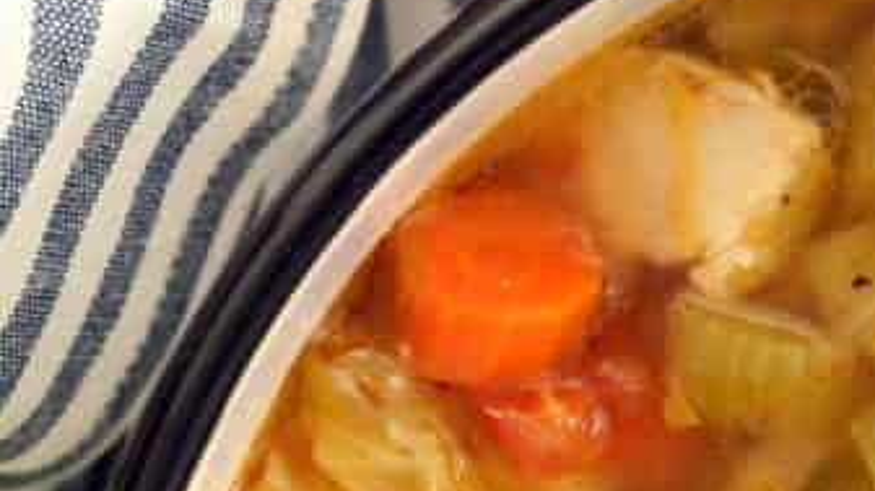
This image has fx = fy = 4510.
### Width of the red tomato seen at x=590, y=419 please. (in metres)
0.014 m

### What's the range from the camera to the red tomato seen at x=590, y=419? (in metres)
I'd say 0.512 m.

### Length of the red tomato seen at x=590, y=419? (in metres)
Roughly 0.025 m.

